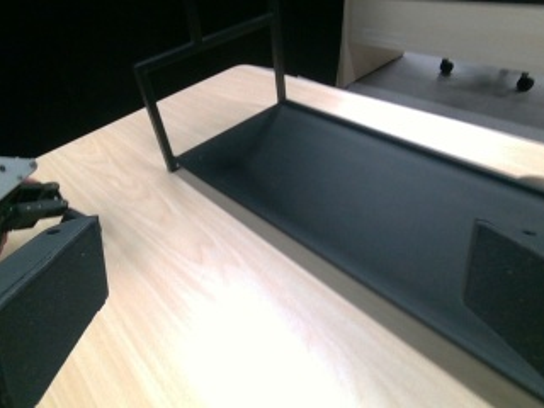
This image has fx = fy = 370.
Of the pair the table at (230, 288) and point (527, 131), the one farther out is point (527, 131).
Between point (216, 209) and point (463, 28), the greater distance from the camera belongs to point (463, 28).
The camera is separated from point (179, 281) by 309 mm.
